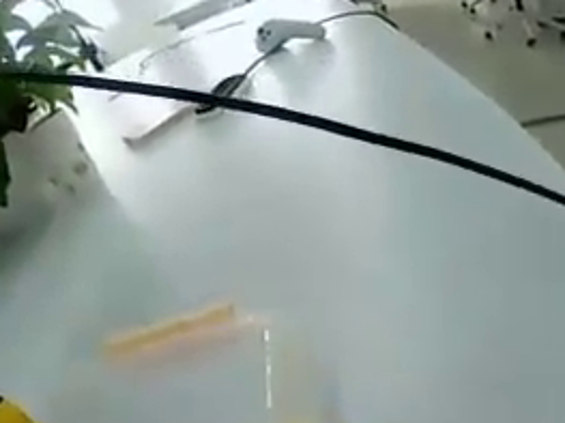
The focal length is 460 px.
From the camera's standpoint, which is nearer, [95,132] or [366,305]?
[366,305]

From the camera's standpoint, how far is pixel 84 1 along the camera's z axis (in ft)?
12.778

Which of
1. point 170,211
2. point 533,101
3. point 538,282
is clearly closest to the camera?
point 538,282

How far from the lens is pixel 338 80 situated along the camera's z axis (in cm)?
54.8

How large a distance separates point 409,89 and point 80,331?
0.396 metres

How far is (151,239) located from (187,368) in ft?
0.549

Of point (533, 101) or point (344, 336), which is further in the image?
point (533, 101)

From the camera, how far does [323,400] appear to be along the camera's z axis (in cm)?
20.5

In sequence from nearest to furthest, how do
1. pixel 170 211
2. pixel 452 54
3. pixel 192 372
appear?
pixel 192 372
pixel 170 211
pixel 452 54

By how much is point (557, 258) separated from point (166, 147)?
1.550ft

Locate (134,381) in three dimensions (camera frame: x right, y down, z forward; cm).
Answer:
(-9.3, 10.4, 25.8)

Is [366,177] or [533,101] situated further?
[533,101]

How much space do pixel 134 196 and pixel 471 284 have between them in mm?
370

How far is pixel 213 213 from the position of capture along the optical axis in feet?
1.273

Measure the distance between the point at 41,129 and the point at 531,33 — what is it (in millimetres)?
2981

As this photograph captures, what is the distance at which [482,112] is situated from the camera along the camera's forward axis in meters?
0.379

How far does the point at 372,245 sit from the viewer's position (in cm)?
28.4

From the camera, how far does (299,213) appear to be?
34.1cm

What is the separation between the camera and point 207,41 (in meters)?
1.143

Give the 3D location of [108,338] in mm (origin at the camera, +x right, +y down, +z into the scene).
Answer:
(-126, 88, 303)

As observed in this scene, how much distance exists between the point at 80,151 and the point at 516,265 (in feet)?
1.639

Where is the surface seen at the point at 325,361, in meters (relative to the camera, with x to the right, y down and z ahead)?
(0.023, 0.076, 0.224)

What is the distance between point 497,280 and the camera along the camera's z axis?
229mm
